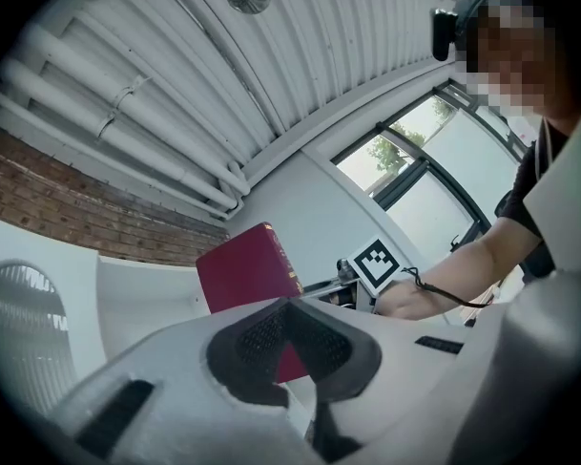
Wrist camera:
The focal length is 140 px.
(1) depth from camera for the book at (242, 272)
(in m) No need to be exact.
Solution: It's 0.26 metres away.
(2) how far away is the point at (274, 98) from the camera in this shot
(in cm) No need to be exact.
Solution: I'd say 93 centimetres.
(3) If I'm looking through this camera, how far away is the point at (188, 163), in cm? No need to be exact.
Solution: About 98 centimetres from the camera.
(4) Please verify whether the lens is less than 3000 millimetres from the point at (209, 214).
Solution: Yep.
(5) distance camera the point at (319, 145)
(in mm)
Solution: About 1222 millimetres.
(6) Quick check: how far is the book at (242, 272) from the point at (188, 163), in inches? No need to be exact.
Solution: 49 inches or so.
